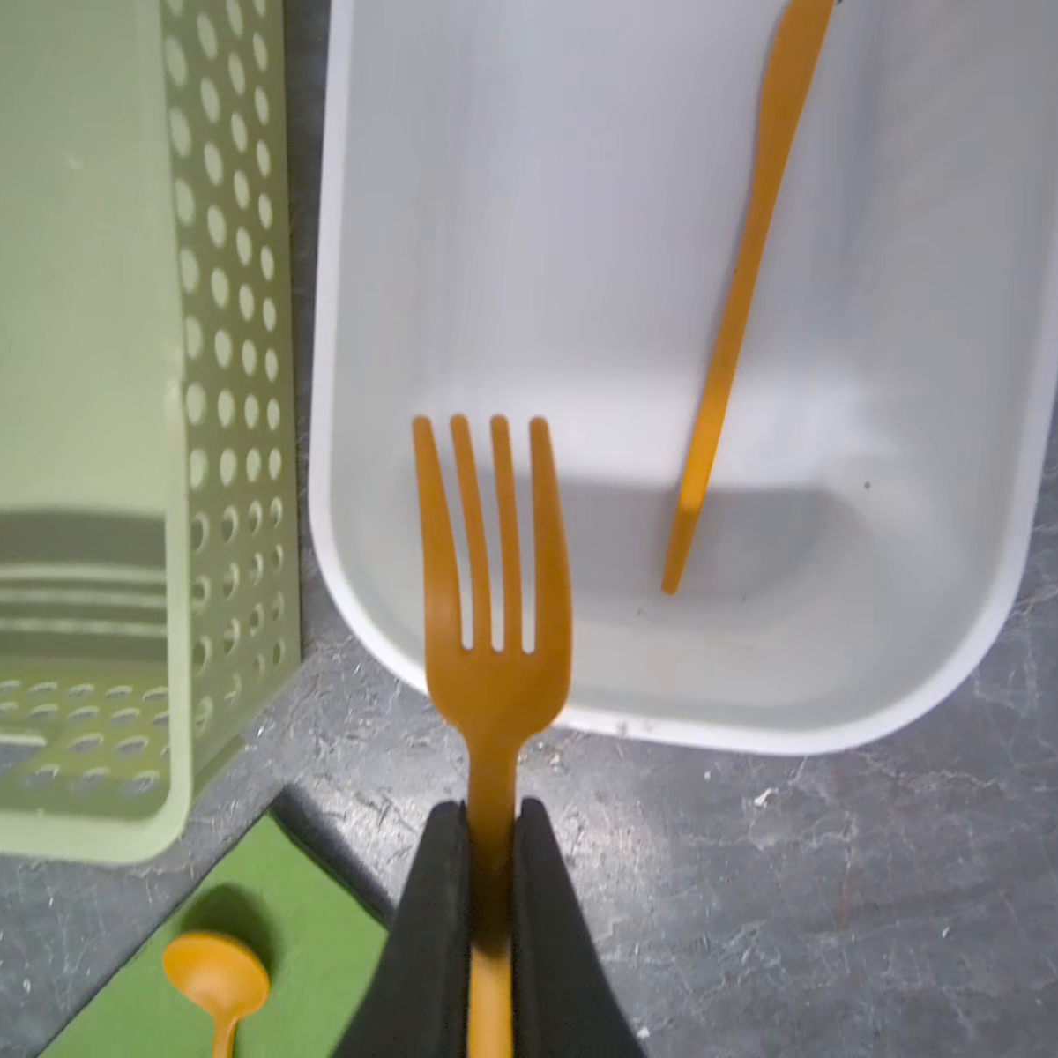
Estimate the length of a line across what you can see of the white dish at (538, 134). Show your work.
Actual size ≈ 16.2 cm
Opposite edges: (315, 344), (1055, 382)
Size in the image = √((1055 - 315)² + (382 - 344)²) = 741 px
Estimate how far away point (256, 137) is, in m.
0.179
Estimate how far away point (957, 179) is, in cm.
15.1
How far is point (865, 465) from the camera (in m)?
0.180
